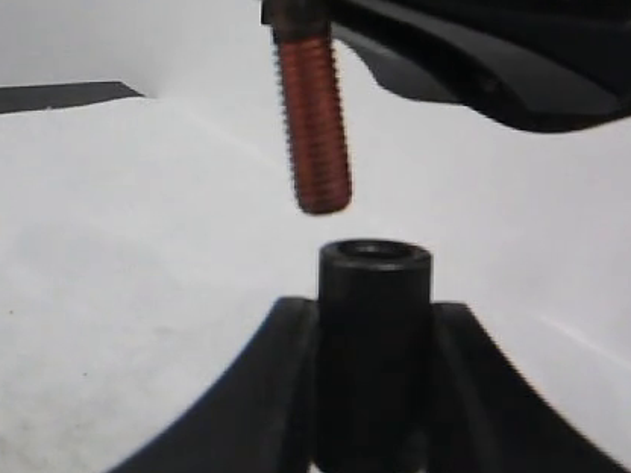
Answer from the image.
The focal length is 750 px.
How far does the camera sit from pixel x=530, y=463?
Pixel x=530, y=463 sits about 75 millimetres away.

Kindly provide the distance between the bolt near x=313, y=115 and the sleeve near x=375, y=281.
That's roughly 26 millimetres.

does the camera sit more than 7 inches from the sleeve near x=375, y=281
no

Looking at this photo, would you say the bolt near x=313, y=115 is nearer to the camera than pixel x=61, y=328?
yes

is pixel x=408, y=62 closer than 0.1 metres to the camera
no

